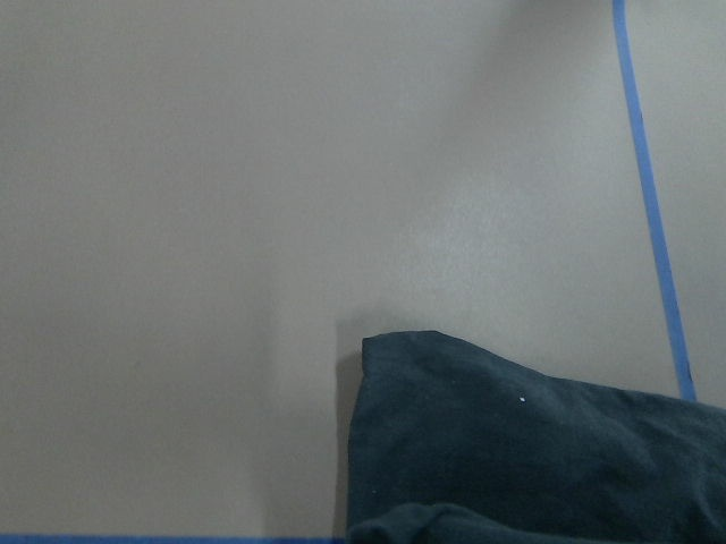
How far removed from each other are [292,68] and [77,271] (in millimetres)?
147

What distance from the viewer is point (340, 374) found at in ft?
0.753

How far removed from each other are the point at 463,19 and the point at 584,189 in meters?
0.127

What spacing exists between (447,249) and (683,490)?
155 mm

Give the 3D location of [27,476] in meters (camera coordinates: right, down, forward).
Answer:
(-0.121, 0.072, 0.188)

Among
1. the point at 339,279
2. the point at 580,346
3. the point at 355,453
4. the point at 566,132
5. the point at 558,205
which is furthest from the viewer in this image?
the point at 566,132

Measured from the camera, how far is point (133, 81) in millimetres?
251

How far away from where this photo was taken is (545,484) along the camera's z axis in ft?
0.730

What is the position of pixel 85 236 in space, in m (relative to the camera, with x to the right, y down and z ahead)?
(-0.117, -0.016, 0.222)

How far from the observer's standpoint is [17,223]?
0.216 metres

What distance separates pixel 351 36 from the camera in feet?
0.966

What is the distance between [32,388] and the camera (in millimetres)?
198

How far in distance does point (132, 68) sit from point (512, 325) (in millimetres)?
222

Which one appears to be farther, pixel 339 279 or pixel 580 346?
pixel 580 346

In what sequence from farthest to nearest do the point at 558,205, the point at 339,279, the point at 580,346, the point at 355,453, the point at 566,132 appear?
the point at 566,132
the point at 558,205
the point at 580,346
the point at 339,279
the point at 355,453

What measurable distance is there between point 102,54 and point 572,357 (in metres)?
0.271

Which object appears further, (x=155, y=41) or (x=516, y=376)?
(x=155, y=41)

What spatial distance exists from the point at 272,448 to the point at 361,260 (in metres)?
0.093

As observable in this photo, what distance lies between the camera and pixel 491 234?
0.274 m

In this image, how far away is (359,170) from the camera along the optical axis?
0.874 feet

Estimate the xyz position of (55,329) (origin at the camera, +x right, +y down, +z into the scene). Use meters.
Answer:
(-0.121, 0.021, 0.207)

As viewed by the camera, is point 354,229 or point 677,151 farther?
point 677,151

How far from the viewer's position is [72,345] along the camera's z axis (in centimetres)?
20.7
